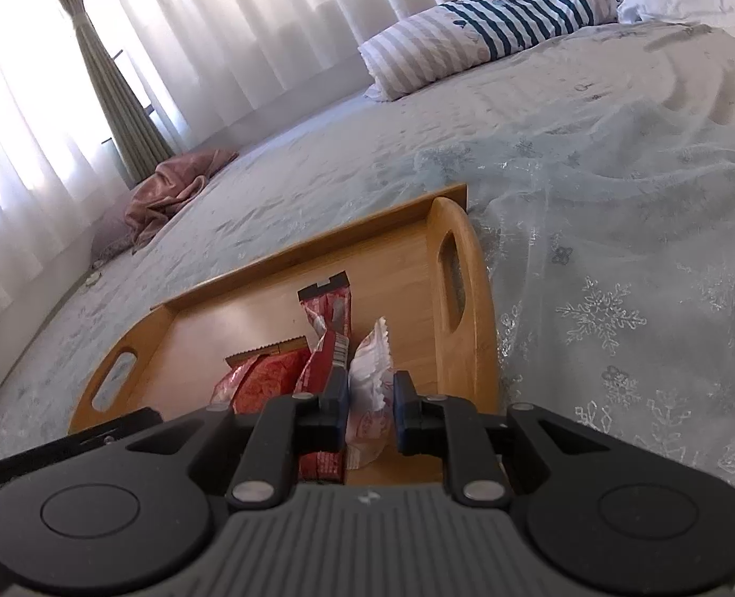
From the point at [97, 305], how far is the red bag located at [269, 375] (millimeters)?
761
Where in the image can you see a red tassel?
not visible
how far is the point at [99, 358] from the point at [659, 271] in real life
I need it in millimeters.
606
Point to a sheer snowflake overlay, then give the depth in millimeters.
[614, 316], 162 mm
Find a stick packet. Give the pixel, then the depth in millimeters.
[330, 311], 238 mm
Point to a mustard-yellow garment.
not visible
